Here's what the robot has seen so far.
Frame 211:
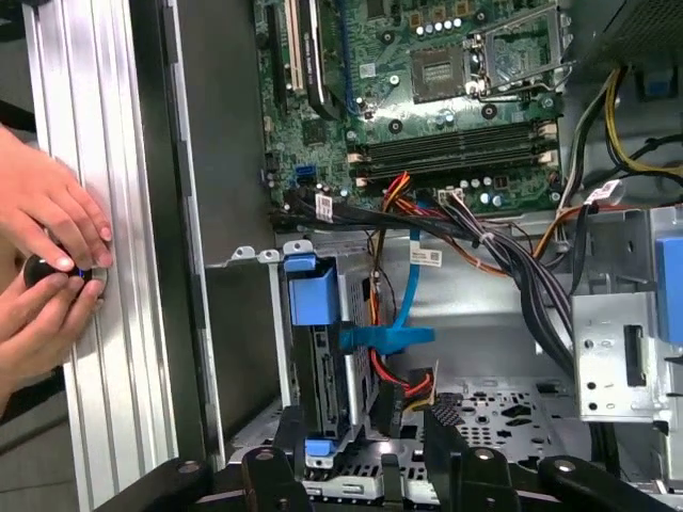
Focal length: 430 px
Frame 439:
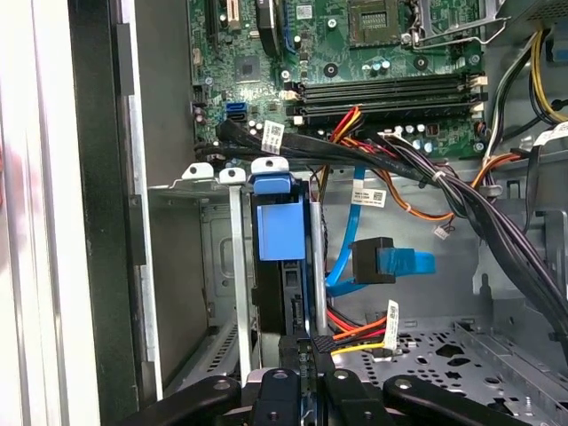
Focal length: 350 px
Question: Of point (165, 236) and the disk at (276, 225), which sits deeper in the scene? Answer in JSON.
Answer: {"estimate": "point (165, 236)"}

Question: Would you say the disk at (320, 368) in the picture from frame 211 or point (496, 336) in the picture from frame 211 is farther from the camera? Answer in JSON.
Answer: {"estimate": "point (496, 336) in the picture from frame 211"}

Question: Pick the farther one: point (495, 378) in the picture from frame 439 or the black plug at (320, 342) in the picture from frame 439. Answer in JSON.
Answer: {"estimate": "point (495, 378) in the picture from frame 439"}

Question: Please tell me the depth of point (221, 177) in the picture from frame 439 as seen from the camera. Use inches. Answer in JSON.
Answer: {"estimate_in": 6.5}

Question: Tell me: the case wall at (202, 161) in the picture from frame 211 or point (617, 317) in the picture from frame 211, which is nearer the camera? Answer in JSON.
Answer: {"estimate": "point (617, 317) in the picture from frame 211"}

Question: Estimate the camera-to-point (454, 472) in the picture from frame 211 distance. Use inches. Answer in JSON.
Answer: {"estimate_in": 4.5}

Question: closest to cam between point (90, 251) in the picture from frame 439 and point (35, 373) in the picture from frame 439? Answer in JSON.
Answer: {"estimate": "point (90, 251) in the picture from frame 439"}

